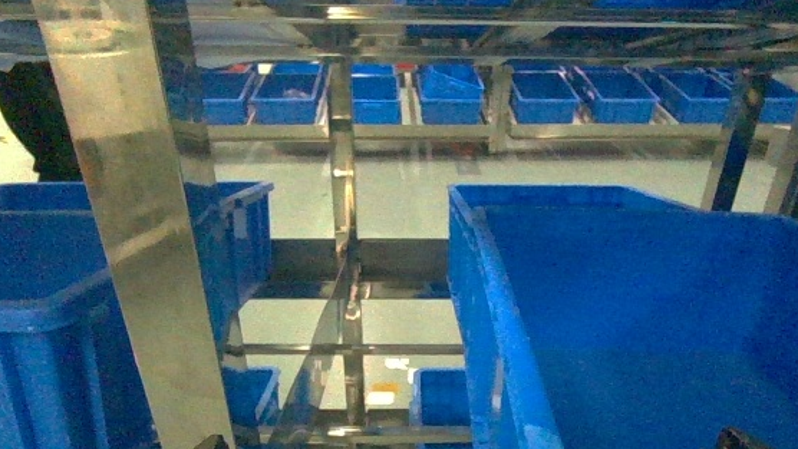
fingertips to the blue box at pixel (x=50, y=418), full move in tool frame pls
left: 24.1 centimetres, down: 17.7 centimetres, forward: 21.3 centimetres
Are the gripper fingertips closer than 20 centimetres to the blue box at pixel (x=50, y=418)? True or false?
false
